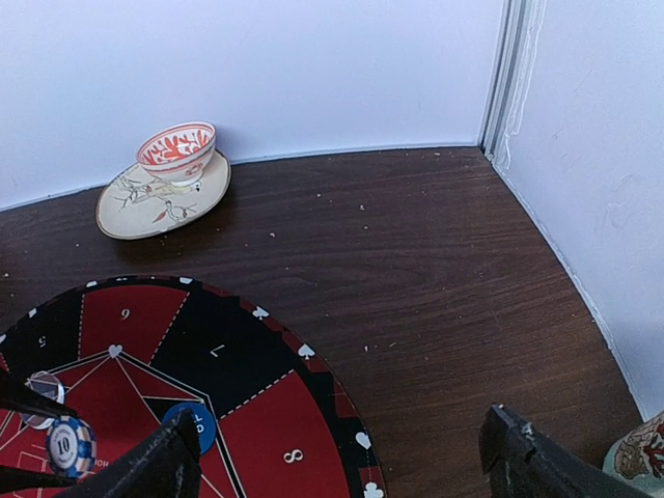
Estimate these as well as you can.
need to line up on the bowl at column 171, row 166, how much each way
Left by 204mm and up by 20mm.

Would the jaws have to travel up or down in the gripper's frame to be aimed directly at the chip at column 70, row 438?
Down.

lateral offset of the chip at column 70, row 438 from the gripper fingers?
Left by 158mm.

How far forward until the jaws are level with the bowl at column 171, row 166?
332mm.

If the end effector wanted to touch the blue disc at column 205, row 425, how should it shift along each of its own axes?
Left by 105mm, down by 139mm and forward by 100mm.

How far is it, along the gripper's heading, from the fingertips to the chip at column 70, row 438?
23mm.

